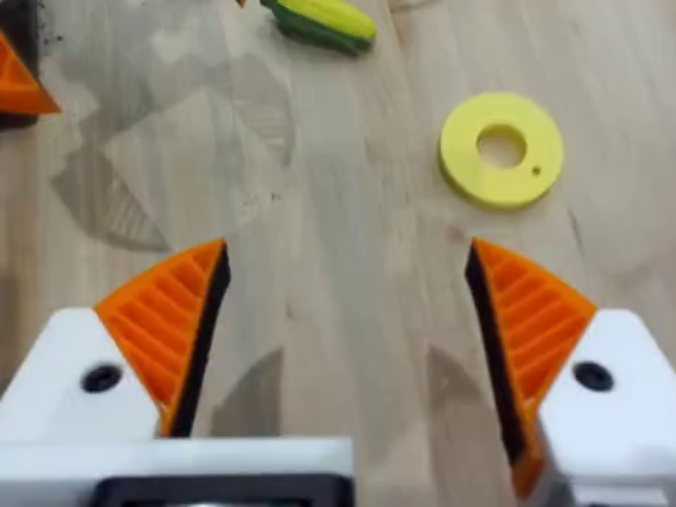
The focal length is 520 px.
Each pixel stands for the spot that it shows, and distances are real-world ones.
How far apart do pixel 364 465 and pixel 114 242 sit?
0.228 metres

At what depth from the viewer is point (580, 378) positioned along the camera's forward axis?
15.0 cm

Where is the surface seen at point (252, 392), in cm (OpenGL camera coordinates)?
(-5.5, -8.9, -33.3)

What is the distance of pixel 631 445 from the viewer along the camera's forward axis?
0.127 metres

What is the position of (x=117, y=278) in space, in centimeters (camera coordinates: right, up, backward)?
(-15.3, -1.7, -35.8)

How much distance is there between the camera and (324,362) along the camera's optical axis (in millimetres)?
339

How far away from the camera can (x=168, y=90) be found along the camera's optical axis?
40.8 cm

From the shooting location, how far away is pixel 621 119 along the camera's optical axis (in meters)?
0.398

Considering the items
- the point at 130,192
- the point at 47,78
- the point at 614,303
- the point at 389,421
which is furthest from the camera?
the point at 47,78

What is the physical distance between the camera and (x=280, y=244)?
1.199 feet

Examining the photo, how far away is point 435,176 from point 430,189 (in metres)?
0.011

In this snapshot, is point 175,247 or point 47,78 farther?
point 47,78

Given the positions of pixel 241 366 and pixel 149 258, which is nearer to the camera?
pixel 241 366

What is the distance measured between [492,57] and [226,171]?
0.763 ft

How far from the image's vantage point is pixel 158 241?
14.41 inches

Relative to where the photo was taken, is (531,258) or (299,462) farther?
(531,258)

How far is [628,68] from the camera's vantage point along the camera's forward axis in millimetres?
413

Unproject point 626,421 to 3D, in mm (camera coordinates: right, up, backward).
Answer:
(74, -43, -133)

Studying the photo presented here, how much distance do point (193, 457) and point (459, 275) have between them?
0.896 ft

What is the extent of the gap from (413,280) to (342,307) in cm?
5.2

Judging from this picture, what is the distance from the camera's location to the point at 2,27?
0.396m

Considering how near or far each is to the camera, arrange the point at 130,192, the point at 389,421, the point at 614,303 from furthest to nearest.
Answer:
the point at 130,192 → the point at 614,303 → the point at 389,421

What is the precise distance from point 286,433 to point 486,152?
0.245 m
